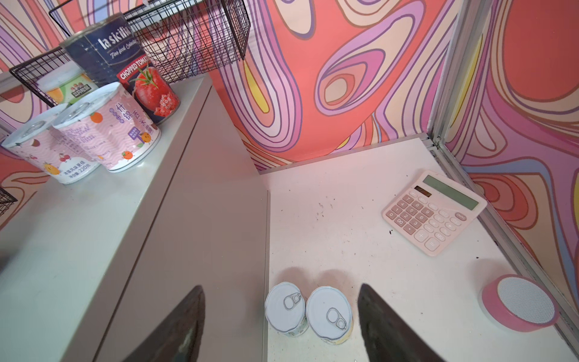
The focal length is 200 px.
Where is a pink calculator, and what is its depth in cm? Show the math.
Pixel: (433, 210)
Opposite edges: (407, 239), (456, 183)
Span in the image = √((456 − 407)² + (239 − 183)²) = 74 px
Real span ≈ 15.0 cm
Depth = focal length × real span / span in the image = 200 × 15.0 / 74 = 40.5 cm
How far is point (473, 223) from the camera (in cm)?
40.3
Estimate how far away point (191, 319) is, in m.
0.079
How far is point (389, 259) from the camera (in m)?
0.412
